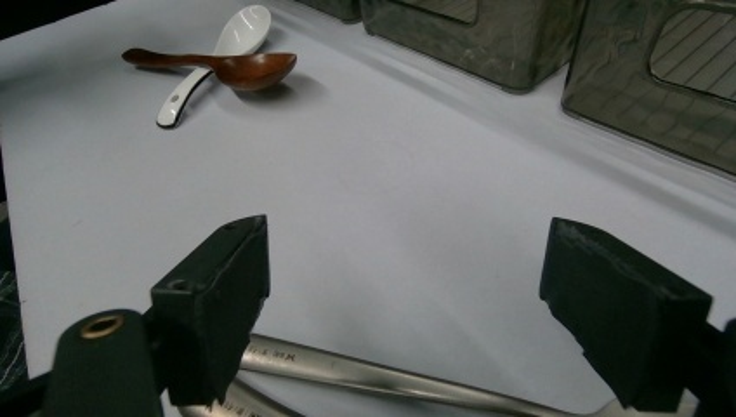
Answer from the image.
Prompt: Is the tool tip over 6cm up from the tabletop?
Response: nope

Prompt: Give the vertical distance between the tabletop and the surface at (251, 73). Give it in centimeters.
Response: 1.9cm

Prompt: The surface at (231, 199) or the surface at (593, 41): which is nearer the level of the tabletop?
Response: the surface at (231, 199)

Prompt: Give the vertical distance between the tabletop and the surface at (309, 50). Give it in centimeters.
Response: 0.0cm

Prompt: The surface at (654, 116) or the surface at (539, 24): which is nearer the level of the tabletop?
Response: the surface at (654, 116)

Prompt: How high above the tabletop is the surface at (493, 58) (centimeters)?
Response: 1.6cm

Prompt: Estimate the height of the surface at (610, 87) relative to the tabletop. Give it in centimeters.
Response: 2.2cm

